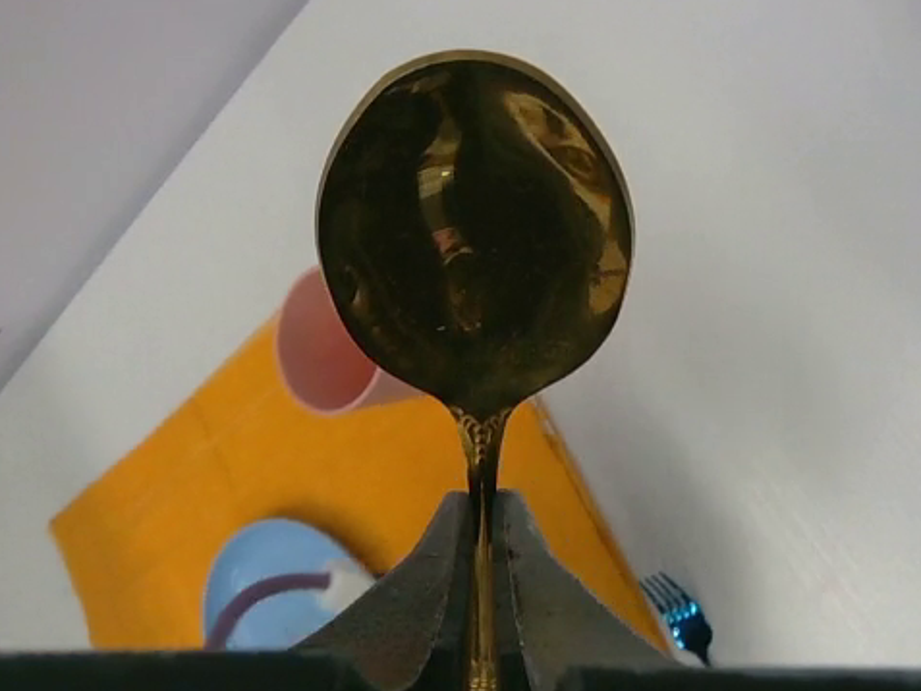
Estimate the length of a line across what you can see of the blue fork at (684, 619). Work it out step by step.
Physical size ≈ 5.8 cm
Edge pixels: (655, 573), (708, 656)
Size in pixels = √((708 − 655)² + (656 − 573)²) = 98 px
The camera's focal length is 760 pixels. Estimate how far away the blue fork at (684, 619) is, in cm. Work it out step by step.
Depth = focal length × physical size / size in pixels = 760 × 5.8 / 98 = 45.0 cm
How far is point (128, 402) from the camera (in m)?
0.730
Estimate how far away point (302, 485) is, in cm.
61.5
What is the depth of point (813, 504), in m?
0.428
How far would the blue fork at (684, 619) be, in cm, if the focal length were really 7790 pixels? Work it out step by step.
Depth = focal length × physical size / size in pixels = 7790 × 5.8 / 98 = 461.0 cm
